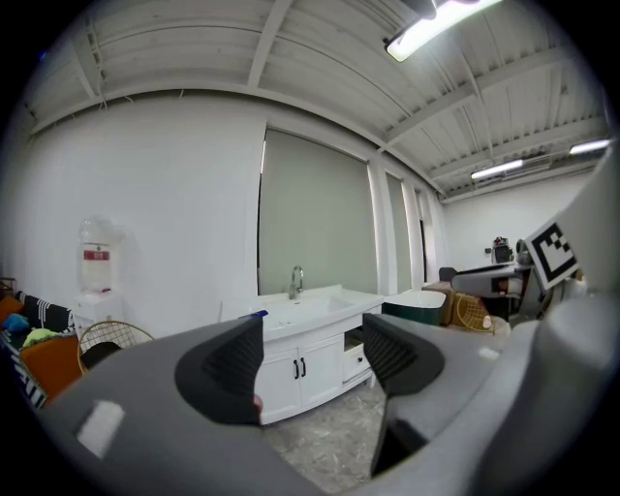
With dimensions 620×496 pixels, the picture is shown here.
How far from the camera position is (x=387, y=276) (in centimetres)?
172.5

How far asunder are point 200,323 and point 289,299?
0.652 meters

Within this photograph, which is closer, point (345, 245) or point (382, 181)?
point (345, 245)

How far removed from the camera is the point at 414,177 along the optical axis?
7.830ft

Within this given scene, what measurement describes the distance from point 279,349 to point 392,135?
8.274ft

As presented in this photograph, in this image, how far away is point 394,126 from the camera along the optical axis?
148.8 cm

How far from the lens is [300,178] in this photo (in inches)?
55.55

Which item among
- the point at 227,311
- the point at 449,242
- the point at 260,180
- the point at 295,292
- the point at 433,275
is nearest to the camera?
the point at 227,311

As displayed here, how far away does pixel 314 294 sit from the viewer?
1.156 m

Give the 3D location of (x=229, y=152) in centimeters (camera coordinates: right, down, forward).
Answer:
(-67.4, -75.7, 95.7)

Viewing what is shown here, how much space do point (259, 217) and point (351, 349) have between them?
1.192 m

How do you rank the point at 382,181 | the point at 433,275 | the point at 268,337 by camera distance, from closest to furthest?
the point at 268,337 → the point at 382,181 → the point at 433,275

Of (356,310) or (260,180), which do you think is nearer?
(356,310)

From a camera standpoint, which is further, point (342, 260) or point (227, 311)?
point (342, 260)

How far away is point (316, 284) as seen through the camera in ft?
4.533

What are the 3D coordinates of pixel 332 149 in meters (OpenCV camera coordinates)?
(0.256, -1.259, 1.677)

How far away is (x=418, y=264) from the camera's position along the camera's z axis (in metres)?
2.160

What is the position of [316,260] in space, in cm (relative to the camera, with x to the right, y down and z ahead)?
(3.2, 13.2, 140.8)

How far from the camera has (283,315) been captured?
92.5cm

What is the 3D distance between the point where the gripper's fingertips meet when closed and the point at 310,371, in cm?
79.0

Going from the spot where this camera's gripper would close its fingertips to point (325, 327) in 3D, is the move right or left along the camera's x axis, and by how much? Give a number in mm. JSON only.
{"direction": "right", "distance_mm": 53}

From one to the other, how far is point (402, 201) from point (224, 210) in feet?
8.771

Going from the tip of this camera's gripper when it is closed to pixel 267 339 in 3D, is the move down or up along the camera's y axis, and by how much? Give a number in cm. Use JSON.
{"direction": "down", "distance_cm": 32.2}

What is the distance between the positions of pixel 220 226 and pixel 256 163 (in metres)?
0.594

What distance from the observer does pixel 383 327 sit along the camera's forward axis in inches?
2.62

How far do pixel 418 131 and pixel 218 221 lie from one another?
8.869 ft

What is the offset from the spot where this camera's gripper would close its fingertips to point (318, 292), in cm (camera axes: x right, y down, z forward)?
(3.6, 32.8, 107.7)
